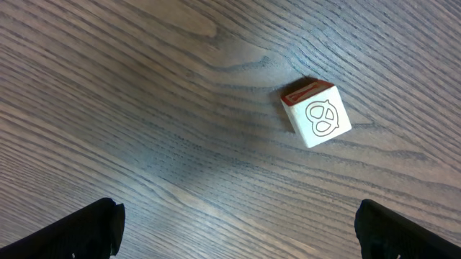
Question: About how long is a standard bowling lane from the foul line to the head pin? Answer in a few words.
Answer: About 18 metres (60 feet).

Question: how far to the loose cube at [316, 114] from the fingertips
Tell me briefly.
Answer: Something like 81 mm.

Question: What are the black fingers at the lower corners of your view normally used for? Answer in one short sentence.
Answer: They are used to grasp and hold objects.

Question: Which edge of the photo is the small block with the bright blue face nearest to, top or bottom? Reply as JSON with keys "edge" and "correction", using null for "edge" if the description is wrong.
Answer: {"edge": null, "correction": "The small block has no bright blue face; its visible faces are white and reddish-brown."}

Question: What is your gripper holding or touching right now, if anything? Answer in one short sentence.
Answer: My gripper is open and isn't holding or touching anything.

